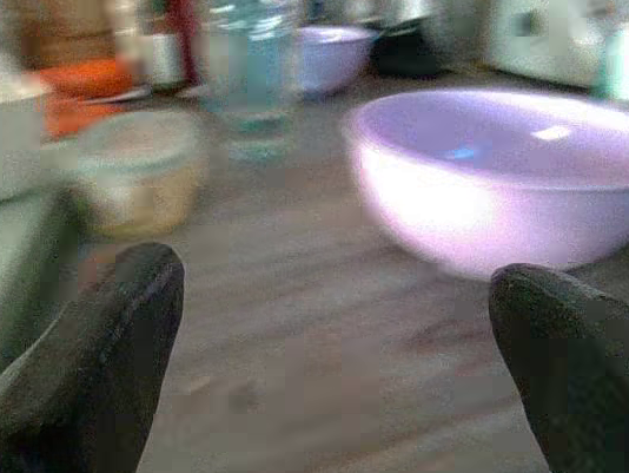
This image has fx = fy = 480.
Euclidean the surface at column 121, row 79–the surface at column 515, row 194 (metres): 0.466
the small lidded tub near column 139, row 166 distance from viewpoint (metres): 0.240
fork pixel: fork not found
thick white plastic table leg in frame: no
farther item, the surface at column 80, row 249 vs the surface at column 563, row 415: surface at column 80, row 249
